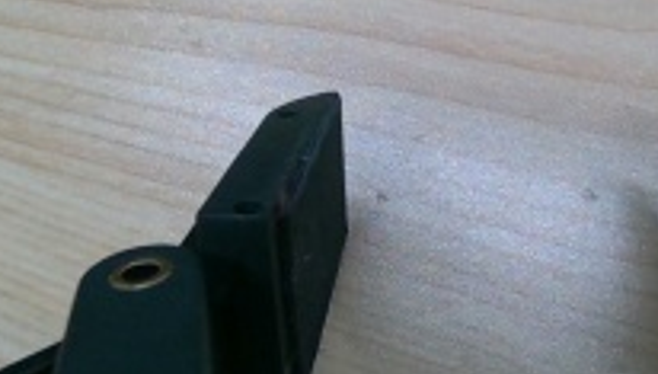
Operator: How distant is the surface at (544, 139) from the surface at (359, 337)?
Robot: 4.4 centimeters
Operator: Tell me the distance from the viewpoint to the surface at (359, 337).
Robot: 10.4 centimeters
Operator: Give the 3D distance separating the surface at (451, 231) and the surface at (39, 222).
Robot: 6.5 centimeters
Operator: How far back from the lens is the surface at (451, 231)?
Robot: 10.8 centimeters
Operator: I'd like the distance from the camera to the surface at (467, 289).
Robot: 10.4 centimeters
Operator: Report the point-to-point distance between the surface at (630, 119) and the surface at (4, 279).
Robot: 10.3 centimeters
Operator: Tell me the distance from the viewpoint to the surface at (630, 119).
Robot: 11.1 centimeters
